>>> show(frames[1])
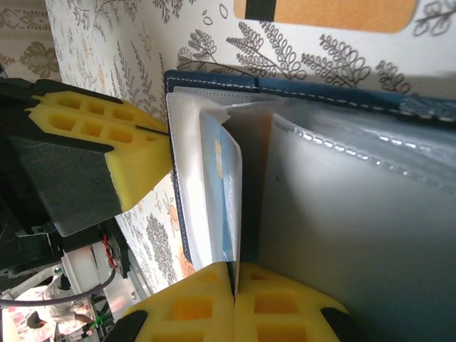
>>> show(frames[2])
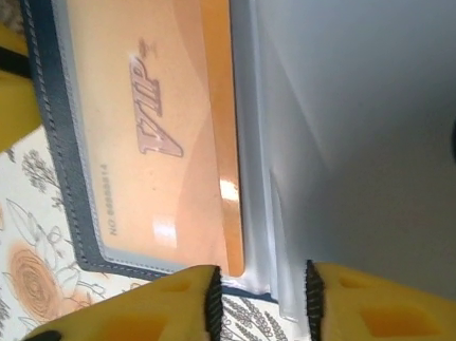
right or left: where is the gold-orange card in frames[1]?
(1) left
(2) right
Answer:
(2) right
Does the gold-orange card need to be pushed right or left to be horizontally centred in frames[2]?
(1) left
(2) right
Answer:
(2) right
